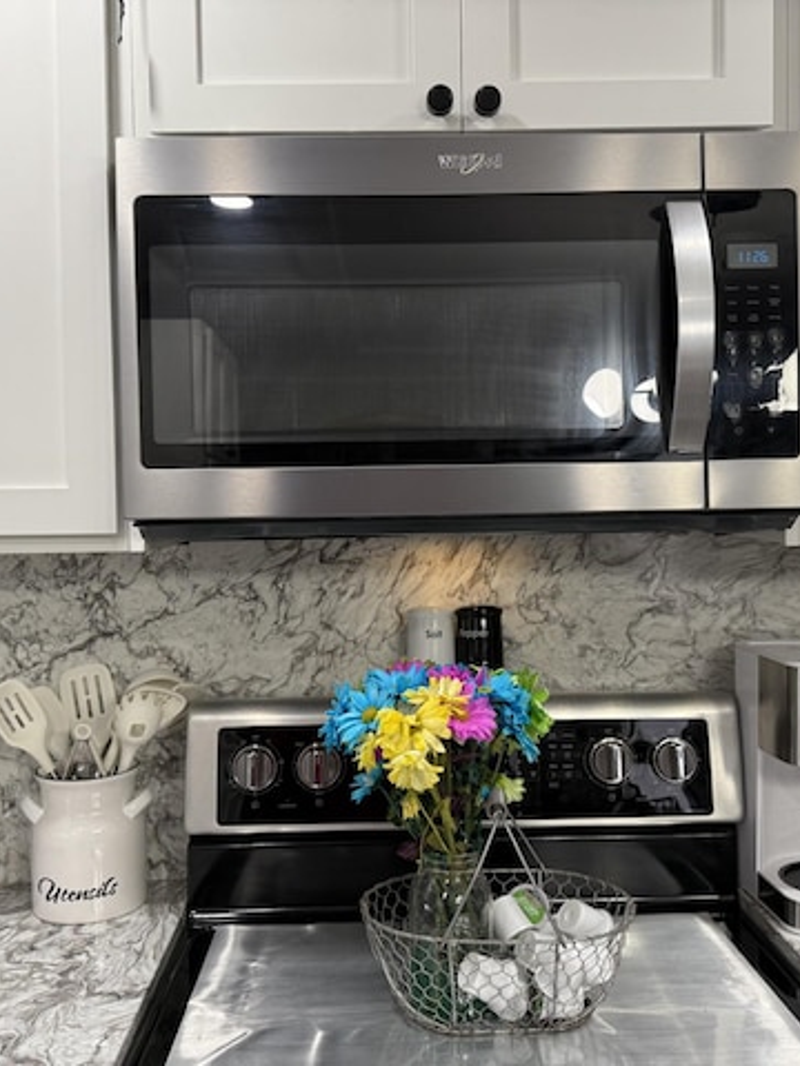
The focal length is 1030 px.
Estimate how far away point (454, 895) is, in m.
1.136
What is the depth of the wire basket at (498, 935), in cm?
107.8
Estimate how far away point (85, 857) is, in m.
1.373
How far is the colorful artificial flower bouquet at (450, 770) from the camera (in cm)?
111.1
